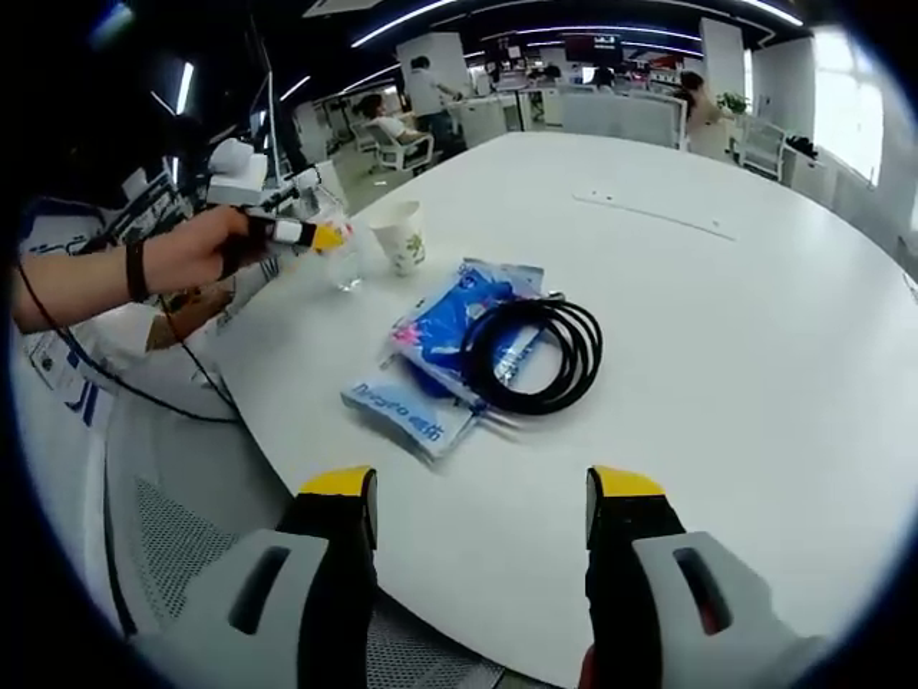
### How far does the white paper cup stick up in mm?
It's 81 mm tall.

